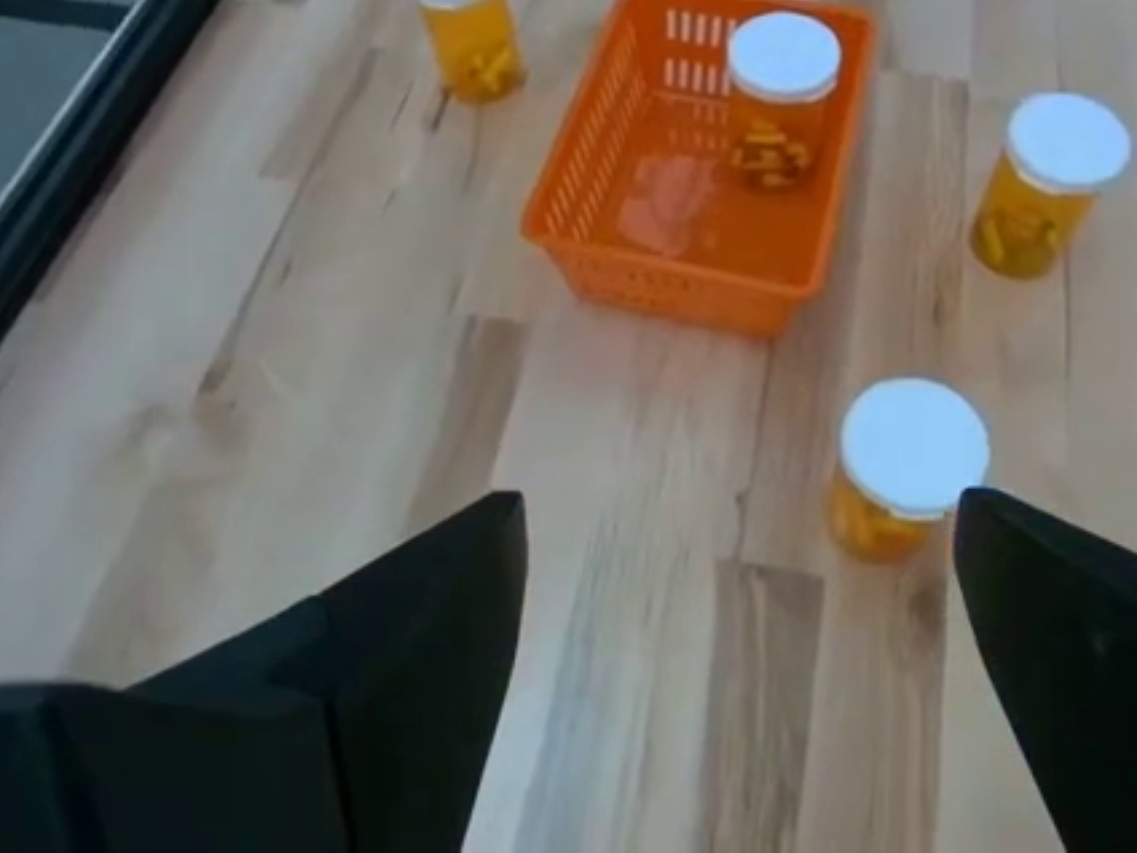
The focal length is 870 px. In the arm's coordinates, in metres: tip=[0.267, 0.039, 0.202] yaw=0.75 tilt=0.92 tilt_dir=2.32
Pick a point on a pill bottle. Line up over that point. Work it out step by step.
Pill bottle: pixel (1068, 138)
Going straight down, the gripper lands at: (708, 775)
Offset right in the picture: about 0.140 m
Offset up in the picture: about 0.209 m
Picture right, in the arm's axes = (cos(yaw), sin(yaw)) = (cos(0.75), sin(0.75)) = (0.732, 0.682)
Picture up, in the arm's axes = (-sin(yaw), cos(yaw)) = (-0.682, 0.732)
Move = offset right * picture right + offset up * picture up = 0.140 * (0.732, 0.682) + 0.209 * (-0.682, 0.732) = (-0.040, 0.248) m
New position = tip + move = (0.267, 0.039) + (-0.040, 0.248) = (0.227, 0.287) m
Length of the move = sqrt((-0.040)^2 + 0.248^2) = 0.251 m
Lined up before moving (within 0.02 m)? 0.251 >= 0.02, so no
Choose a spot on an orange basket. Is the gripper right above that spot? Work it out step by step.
Orange basket: pixel (639, 258)
Going straight down, the gripper lands at: (708, 775)
Offset right in the picture: about -0.023 m
Offset up in the picture: about 0.165 m
Picture right, in the arm's axes = (cos(yaw), sin(yaw)) = (cos(0.75), sin(0.75)) = (0.732, 0.682)
Picture up, in the arm's axes = (-sin(yaw), cos(yaw)) = (-0.682, 0.732)
Move = offset right * picture right + offset up * picture up = -0.023 * (0.732, 0.682) + 0.165 * (-0.682, 0.732) = (-0.129, 0.105) m
New position = tip + move = (0.267, 0.039) + (-0.129, 0.105) = (0.138, 0.144) m
Length of the move = sqrt((-0.129)^2 + 0.105^2) = 0.166 m
Lined up (within 0.02 m)? 0.166 >= 0.02, so no
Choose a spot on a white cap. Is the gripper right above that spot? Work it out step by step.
White cap: pixel (781, 52)
Going straight down, the gripper lands at: (708, 775)
Offset right in the picture: about 0.033 m
Offset up in the picture: about 0.254 m
Picture right, in the arm's axes = (cos(yaw), sin(yaw)) = (cos(0.75), sin(0.75)) = (0.732, 0.682)
Picture up, in the arm's axes = (-sin(yaw), cos(yaw)) = (-0.682, 0.732)
Move = offset right * picture right + offset up * picture up = 0.033 * (0.732, 0.682) + 0.254 * (-0.682, 0.732) = (-0.149, 0.208) m
New position = tip + move = (0.267, 0.039) + (-0.149, 0.208) = (0.118, 0.247) m
Length of the move = sqrt((-0.149)^2 + 0.208^2) = 0.256 m
Lined up (within 0.02 m)? 0.256 >= 0.02, so no
